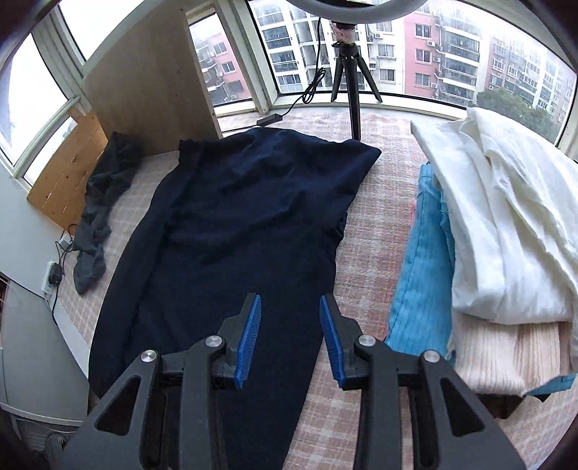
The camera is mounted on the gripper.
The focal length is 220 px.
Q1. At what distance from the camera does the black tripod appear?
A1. 281 millimeters

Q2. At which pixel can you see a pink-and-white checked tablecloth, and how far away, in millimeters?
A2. <376, 231>, 272 millimeters

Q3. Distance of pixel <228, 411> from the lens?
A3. 190 millimeters

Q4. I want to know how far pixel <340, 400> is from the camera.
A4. 186 millimeters

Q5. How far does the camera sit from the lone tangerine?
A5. not in frame

